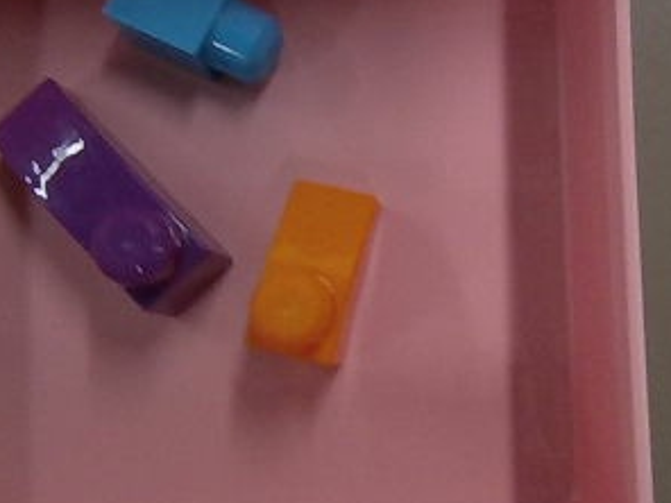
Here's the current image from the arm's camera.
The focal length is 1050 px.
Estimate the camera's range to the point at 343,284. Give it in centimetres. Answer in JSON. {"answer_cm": 36.1}
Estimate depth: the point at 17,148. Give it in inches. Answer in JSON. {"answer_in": 15.5}
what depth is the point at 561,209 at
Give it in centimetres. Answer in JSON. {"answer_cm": 39.2}
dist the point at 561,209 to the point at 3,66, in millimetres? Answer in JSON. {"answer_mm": 224}
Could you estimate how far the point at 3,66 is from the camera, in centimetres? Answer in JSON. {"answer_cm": 42.7}
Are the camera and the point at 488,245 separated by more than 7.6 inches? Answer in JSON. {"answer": true}
